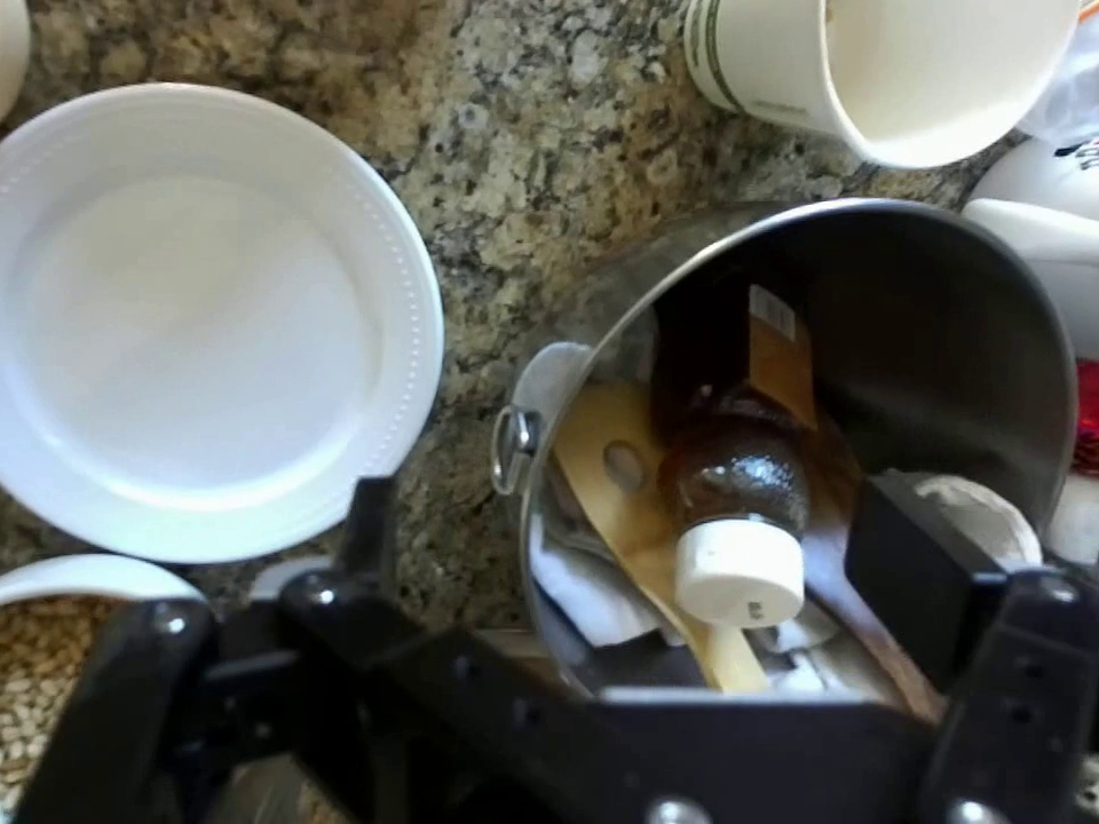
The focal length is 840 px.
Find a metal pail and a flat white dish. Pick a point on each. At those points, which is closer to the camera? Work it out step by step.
Metal pail: at (961, 298), depth ≈ 28.0 cm
Flat white dish: at (194, 332), depth ≈ 33.0 cm
Depths: 28.0 < 33.0
Closer to the camera: metal pail
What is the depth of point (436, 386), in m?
0.350
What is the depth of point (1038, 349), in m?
0.270
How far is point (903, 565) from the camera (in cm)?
14.1
